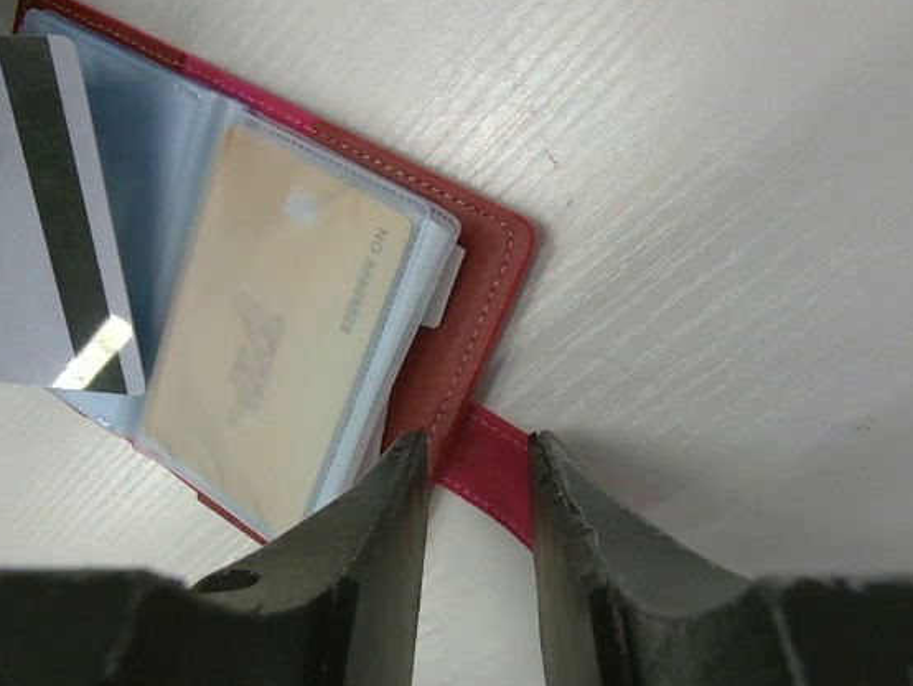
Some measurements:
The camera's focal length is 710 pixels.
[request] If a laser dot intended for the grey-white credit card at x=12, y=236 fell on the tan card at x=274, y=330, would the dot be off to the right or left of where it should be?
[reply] right
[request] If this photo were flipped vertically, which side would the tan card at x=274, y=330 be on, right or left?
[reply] left
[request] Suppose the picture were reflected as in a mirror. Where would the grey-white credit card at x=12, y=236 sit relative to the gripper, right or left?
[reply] right
